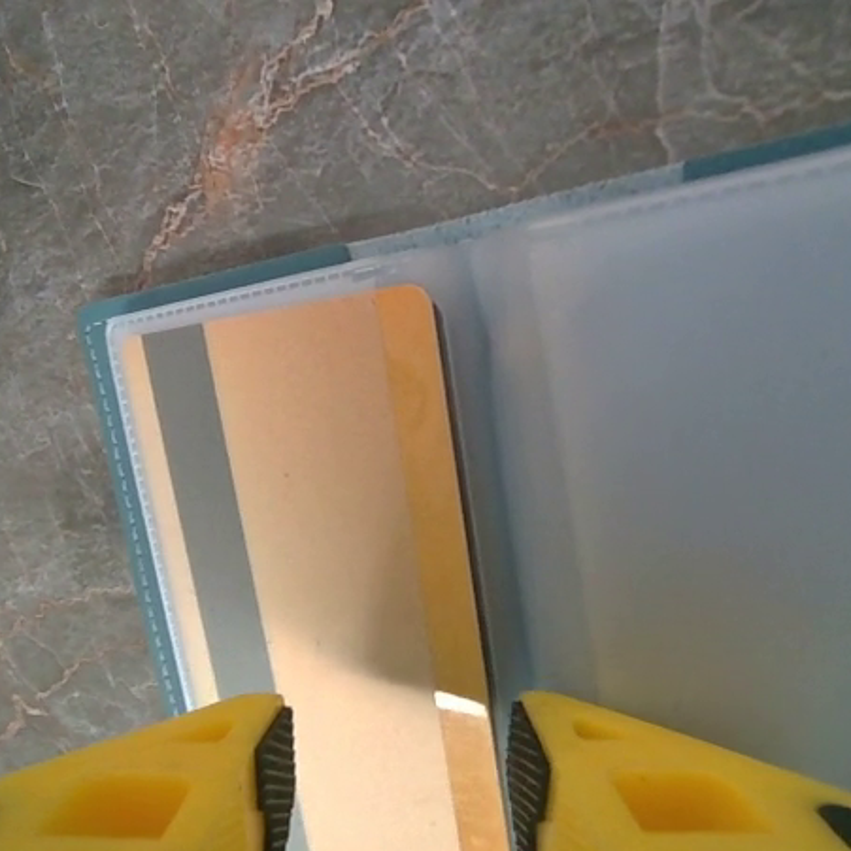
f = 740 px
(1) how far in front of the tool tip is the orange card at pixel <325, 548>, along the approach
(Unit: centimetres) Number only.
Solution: 1.7
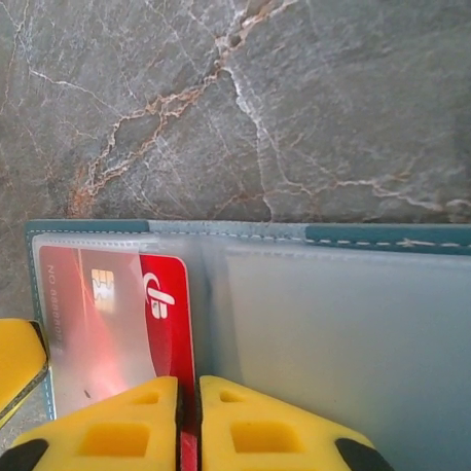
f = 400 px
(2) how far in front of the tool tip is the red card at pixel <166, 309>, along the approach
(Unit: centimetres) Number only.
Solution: 0.5
